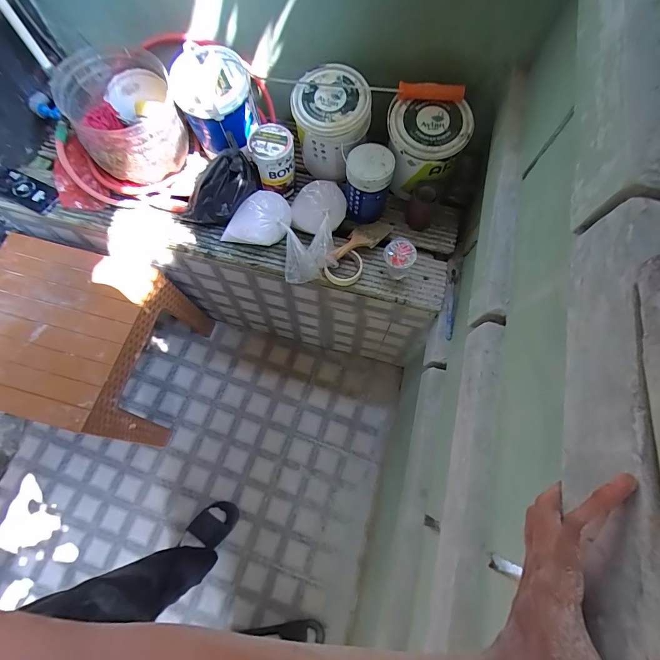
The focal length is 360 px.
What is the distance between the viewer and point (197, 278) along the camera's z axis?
3.408ft

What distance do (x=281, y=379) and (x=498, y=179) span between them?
958 mm

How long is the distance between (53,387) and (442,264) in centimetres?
99.2

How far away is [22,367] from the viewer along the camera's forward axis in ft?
2.80

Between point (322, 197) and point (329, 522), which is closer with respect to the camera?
point (322, 197)

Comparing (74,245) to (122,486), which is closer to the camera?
(74,245)

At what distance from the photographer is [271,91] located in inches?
32.50

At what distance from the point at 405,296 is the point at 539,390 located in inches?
17.47

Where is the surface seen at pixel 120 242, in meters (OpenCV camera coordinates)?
(-0.543, -0.228, 0.926)

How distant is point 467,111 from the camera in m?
0.76

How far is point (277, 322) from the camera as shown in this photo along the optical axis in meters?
1.24

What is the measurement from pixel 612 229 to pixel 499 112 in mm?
587

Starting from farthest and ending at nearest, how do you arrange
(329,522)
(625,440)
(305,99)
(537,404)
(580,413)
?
(329,522)
(305,99)
(537,404)
(580,413)
(625,440)

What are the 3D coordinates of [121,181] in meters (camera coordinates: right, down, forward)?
(-0.507, -0.361, 0.867)

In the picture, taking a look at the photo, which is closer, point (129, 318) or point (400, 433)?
point (129, 318)

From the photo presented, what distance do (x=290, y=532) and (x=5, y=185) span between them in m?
1.25

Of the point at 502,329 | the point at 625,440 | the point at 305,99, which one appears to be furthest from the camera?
the point at 305,99

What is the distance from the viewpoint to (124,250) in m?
0.94

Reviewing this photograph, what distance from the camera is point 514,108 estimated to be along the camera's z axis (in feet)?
2.31

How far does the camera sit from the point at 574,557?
0.23 m

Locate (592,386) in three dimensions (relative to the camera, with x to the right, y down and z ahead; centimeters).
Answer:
(21.0, 4.5, 28.6)

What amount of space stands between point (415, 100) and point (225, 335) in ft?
3.24

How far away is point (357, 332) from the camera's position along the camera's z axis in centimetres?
116.1
